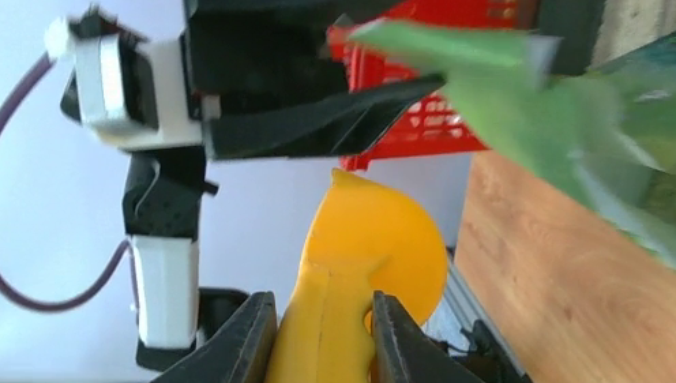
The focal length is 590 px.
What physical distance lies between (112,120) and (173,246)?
207 mm

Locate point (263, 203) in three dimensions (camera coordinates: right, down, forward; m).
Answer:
(-0.125, 0.022, 0.983)

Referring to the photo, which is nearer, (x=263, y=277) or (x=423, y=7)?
(x=423, y=7)

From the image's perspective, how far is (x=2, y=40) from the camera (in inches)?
33.01

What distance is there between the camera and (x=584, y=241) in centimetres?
60.8

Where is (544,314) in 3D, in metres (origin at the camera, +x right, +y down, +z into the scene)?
(0.240, 0.144, 0.680)

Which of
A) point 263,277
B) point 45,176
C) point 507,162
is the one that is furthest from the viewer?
point 263,277

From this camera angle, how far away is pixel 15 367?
1.019 m

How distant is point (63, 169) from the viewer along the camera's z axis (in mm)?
909

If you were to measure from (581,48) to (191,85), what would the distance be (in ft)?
1.457

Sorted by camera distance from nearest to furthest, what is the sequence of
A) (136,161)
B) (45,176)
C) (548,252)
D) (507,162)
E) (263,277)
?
(136,161) → (548,252) → (507,162) → (45,176) → (263,277)

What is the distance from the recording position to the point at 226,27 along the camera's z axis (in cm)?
32.6

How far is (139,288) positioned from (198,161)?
16.7cm

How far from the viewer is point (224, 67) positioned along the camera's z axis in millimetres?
323

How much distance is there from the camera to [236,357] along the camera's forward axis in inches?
3.66

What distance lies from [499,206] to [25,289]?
2.577ft

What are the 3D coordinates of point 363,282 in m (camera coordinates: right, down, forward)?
(0.007, 0.024, 0.154)

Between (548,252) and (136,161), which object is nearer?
(136,161)

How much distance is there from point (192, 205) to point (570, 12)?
0.419 m

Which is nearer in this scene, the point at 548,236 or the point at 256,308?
the point at 256,308

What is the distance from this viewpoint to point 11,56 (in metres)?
0.848

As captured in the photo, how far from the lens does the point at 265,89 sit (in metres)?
0.335

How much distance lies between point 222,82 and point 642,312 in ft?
1.364
